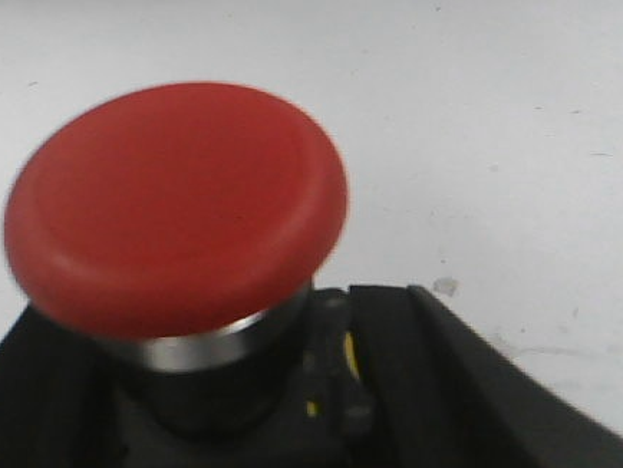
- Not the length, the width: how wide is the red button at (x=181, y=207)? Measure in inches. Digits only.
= 1.5
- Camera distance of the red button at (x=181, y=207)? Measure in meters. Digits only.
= 0.075
